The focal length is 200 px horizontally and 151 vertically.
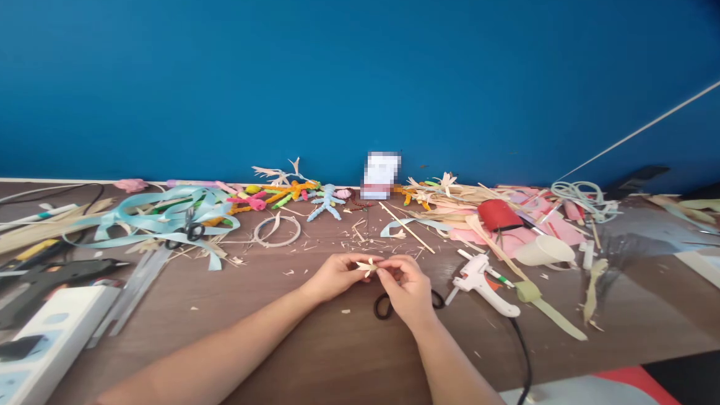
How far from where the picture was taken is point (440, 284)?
1.227 ft

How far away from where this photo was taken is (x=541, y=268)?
1.418ft

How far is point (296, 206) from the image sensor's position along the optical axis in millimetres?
457

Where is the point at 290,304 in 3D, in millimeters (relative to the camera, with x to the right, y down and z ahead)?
(-91, 178, 265)

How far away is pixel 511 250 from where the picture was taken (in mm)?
462

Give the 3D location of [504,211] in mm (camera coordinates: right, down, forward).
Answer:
(327, 26, 456)

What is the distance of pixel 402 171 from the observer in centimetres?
49.6

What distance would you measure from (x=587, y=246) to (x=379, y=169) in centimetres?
56.8

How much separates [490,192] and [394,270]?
0.41m

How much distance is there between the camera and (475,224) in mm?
474

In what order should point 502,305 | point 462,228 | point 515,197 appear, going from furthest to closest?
point 515,197
point 462,228
point 502,305

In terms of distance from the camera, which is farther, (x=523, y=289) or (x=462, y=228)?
(x=462, y=228)

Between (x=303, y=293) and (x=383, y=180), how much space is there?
332 mm

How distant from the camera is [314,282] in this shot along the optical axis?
285 millimetres

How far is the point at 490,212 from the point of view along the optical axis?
46.6 centimetres

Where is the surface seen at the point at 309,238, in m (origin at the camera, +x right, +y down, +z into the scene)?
(-0.102, 0.097, 0.402)

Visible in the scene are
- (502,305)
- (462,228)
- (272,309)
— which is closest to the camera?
(272,309)

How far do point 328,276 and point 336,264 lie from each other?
0.075 ft

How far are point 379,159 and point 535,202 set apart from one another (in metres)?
0.49

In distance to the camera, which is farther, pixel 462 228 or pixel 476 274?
pixel 462 228

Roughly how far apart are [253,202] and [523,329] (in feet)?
1.91

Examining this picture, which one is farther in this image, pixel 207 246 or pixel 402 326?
pixel 207 246

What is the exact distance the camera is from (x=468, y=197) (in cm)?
52.6
